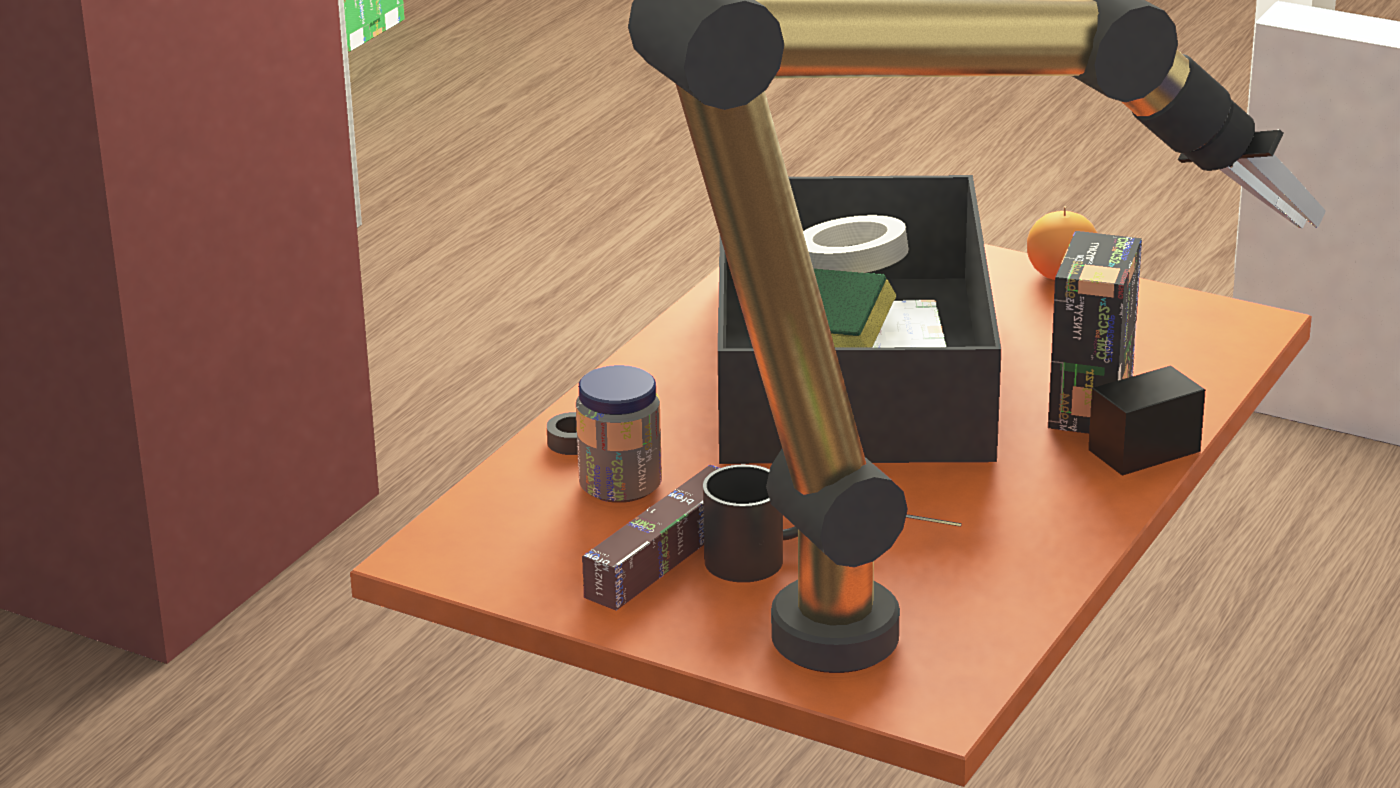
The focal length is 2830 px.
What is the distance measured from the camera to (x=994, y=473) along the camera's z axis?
2.627m

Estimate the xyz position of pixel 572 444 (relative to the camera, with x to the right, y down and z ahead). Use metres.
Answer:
(-0.120, 0.048, 2.663)

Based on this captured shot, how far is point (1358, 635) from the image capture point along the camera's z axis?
397.0 centimetres

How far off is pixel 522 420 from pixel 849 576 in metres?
2.256

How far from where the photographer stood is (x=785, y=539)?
2.500 m

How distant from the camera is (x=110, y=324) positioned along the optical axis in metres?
3.700

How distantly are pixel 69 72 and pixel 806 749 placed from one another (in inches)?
50.97

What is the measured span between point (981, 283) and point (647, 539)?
1.627 feet

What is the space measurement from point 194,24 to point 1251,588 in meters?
1.688

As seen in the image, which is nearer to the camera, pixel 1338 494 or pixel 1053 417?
pixel 1053 417

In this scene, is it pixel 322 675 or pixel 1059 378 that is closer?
pixel 1059 378

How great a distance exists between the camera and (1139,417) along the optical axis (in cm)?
259.6

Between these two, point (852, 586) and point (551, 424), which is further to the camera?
point (551, 424)

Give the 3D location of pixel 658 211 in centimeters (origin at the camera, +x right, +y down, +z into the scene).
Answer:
(-7.7, -33.7, 521.7)

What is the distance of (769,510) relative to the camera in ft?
8.020

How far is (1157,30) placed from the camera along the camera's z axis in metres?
2.288

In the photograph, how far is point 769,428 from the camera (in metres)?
2.630
